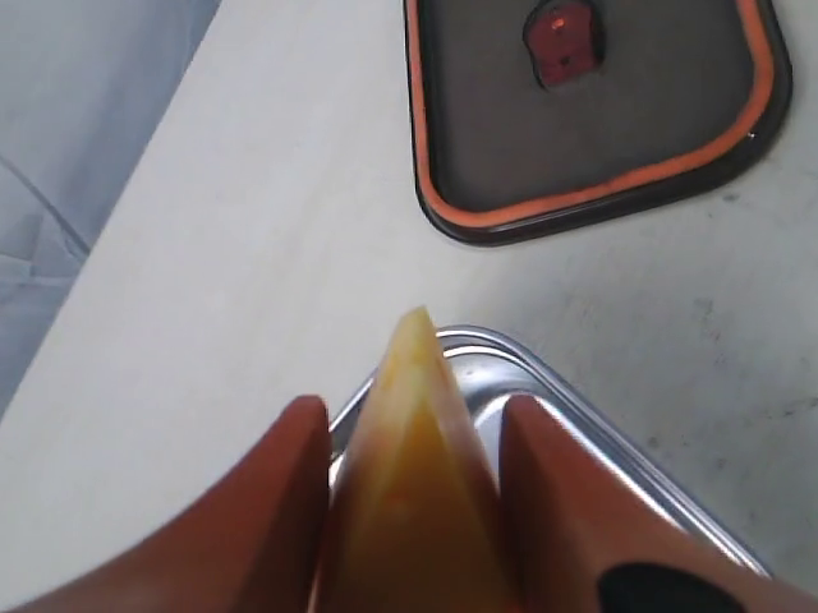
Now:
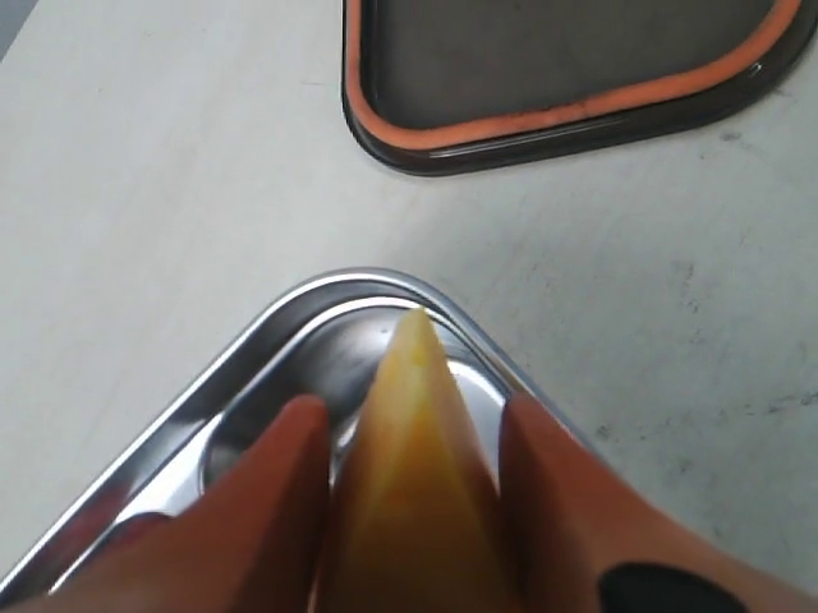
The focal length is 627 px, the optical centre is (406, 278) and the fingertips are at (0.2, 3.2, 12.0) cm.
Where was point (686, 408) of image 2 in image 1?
[718, 417]
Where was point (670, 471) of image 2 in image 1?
[709, 469]
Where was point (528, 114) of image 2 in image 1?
[563, 194]
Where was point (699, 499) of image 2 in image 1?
[734, 490]
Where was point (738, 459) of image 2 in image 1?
[763, 454]
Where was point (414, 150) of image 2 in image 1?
[476, 227]
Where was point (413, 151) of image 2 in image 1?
[475, 228]
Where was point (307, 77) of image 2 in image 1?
[386, 174]
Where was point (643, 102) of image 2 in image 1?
[656, 178]
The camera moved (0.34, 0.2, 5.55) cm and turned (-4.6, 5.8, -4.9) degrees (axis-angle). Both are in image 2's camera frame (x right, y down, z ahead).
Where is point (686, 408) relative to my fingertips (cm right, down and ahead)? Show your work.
In image 1: (718, 417)
Lens distortion: small
With the camera's turn undone = (718, 417) rotated by (4.6, -5.8, 4.9) degrees = (628, 382)
Parallax in x = 628 - 686 = -58 px
Pixels from centre = 628 - 406 = 222 px
Depth = (focal length · move right - pixels from centre · move ahead) / parallax = (627 · 0.34 - 222 · 5.55) / (-58) = (213.18 - 1232.1) / (-58) = -1018.92 / (-58) = 17.6 cm
Right of the camera = (x - centre x) · depth / focal length = (686 - 406) · 17.6 / 627 = 7.9 cm
Down from the camera = (y - centre y) · depth / focal length = (408 - 278) · 17.6 / 627 = 3.6 cm
From the fingertips = (right, down, depth) - fingertips = (7.9, 3.6, 17.6) - (0.2, 3.2, 12.0) = (7.7, 0.4, 5.6) cm
Between the fingers? no
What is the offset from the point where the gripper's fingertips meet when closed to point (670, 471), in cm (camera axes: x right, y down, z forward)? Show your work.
In image 1: (709, 469)
Lens distortion: small
With the camera's turn undone = (709, 469) rotated by (4.6, -5.8, 4.9) degrees = (615, 430)
Parallax in x = 615 - 670 = -55 px
Pixels from centre = 615 - 406 = 209 px
Depth = (focal length · move right - pixels from centre · move ahead) / parallax = (627 · 0.34 - 209 · 5.55) / (-55) = (213.18 - 1159.95) / (-55) = -946.77 / (-55) = 17.2 cm
Right of the camera ≈ 7.1 cm
Down from the camera ≈ 5.2 cm
From the fingertips = (right, down, depth) - fingertips = (7.1, 5.2, 17.2) - (0.2, 3.2, 12.0) = (6.9, 2.0, 5.2) cm
Between the fingers? no
